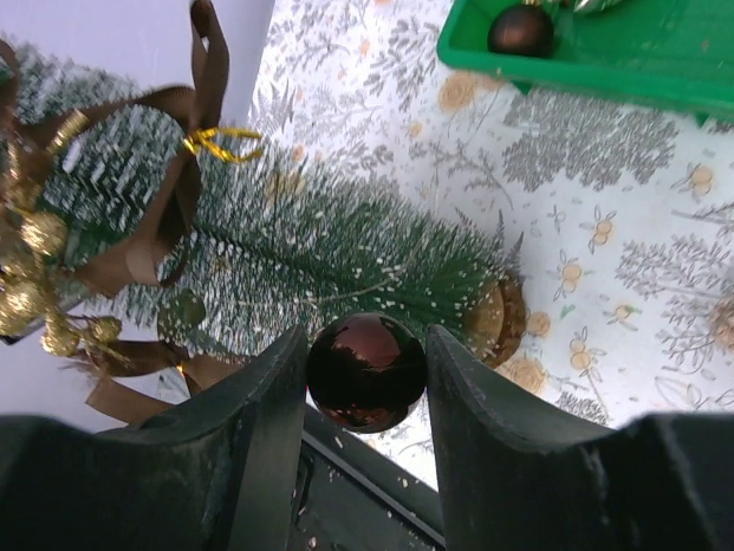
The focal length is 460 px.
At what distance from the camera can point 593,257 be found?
314mm

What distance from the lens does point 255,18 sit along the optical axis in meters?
0.741

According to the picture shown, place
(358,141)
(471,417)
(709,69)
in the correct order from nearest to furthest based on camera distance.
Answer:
(471,417) < (709,69) < (358,141)

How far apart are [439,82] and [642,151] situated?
200 millimetres

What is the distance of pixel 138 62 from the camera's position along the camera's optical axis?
64.6cm

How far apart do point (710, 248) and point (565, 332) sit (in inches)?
3.91

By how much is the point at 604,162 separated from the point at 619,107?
3.9 cm

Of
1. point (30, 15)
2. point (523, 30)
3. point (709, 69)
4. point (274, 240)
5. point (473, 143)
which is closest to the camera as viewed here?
point (274, 240)

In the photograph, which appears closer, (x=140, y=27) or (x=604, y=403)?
(x=604, y=403)

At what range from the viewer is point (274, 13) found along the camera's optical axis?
67.0 centimetres

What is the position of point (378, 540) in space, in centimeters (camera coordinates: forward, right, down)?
(40.7, 1.0, 23.6)

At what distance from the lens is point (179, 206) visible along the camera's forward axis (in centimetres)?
16.1

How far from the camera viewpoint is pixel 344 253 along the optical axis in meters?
0.234

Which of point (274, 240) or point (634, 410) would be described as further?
point (634, 410)

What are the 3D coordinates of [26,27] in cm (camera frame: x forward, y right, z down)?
(55.9, -41.1, -29.9)

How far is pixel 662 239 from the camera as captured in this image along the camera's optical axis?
286 millimetres

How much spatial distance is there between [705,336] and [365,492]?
1.000ft

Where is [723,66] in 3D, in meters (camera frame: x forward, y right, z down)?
(0.274, 0.213, -0.125)

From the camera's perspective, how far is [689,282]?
273 millimetres

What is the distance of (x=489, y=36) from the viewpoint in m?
0.346

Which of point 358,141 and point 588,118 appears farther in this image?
point 358,141

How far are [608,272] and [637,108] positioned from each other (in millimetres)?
112

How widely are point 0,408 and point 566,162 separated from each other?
0.758m
